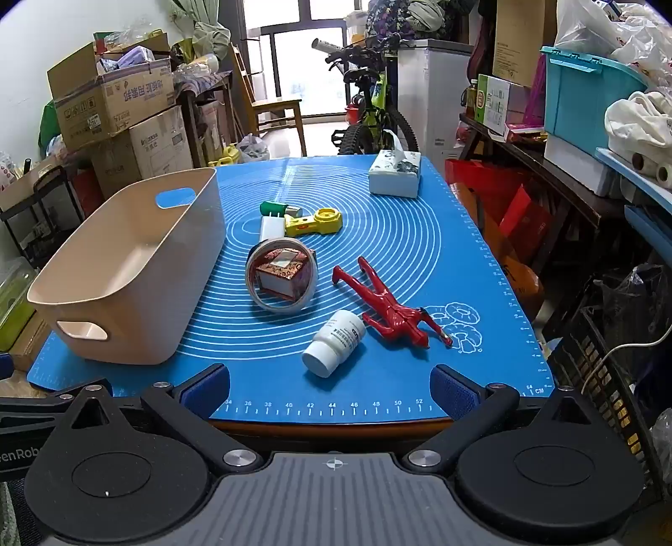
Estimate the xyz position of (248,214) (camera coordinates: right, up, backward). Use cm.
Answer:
(-15.6, 14.7, -54.3)

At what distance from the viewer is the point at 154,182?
43.9 centimetres

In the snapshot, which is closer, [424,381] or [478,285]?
[424,381]

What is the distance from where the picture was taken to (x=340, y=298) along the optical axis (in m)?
0.370

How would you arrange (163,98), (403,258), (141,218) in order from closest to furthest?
(403,258), (141,218), (163,98)

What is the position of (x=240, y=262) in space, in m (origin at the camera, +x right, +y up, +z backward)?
(-0.135, 0.048, -0.436)

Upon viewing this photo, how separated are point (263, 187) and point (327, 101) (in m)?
2.859

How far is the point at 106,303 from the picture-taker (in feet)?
0.730

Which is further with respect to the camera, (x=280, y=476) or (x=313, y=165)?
(x=313, y=165)

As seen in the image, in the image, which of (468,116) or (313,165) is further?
(468,116)

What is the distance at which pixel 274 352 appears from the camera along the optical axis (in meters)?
0.318

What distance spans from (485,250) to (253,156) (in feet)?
5.779

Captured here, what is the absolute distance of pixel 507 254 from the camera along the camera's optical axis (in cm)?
82.4

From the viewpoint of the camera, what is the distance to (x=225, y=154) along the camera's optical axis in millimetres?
1678

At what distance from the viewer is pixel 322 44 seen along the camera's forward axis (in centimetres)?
115.4

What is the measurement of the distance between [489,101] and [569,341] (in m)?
0.908

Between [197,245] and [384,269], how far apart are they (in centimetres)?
24.0

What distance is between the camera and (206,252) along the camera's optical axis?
0.383 meters

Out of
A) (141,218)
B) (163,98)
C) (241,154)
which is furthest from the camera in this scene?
(241,154)

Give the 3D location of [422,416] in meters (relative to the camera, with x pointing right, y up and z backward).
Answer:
(0.078, -0.106, -0.254)

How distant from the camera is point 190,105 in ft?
3.763

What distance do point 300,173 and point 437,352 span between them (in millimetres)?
526

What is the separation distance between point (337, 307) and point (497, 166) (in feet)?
3.631
